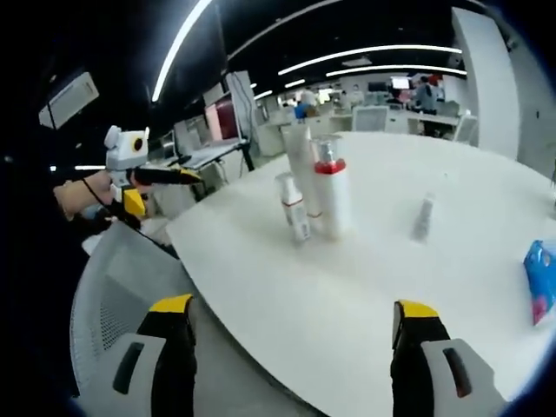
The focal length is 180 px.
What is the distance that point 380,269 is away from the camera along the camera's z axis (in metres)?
0.226

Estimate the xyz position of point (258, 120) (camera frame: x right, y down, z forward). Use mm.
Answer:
(-723, -2275, 3865)

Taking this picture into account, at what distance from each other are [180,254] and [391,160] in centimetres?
69.1

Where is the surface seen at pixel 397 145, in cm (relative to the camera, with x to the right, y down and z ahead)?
(48.9, -32.1, 68.0)

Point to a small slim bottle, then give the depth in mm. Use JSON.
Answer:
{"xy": [423, 217], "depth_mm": 255}

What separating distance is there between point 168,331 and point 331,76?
6.373 m

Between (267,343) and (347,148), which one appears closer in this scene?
(267,343)

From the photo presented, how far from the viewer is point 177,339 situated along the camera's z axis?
6.1cm

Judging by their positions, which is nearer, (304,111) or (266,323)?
(266,323)

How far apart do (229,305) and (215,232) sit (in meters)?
0.222

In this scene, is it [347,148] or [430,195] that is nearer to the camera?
[430,195]

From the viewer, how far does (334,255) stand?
10.65 inches

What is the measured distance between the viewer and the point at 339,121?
7.755 feet

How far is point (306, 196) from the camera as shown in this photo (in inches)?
11.84

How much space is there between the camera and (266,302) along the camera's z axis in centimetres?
22.7

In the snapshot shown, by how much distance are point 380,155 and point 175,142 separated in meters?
1.433

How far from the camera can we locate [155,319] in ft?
0.223

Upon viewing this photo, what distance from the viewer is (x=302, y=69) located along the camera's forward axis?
14.302ft
